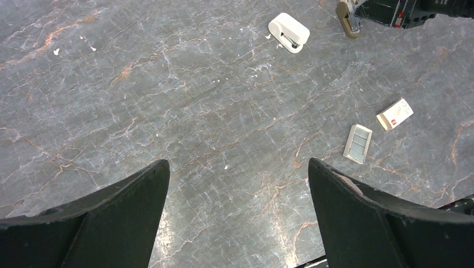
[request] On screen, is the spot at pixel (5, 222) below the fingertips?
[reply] Yes.
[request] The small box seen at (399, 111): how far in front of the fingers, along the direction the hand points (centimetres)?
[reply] Still 20.0 centimetres.
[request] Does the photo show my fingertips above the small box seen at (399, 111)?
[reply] No.
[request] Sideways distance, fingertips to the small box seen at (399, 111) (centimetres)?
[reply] For the small box seen at (399, 111): 26.7 centimetres to the right.
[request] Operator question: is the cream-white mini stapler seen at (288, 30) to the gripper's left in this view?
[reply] No.
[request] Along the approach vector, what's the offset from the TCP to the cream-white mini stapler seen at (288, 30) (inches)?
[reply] Estimated 11.0 inches.
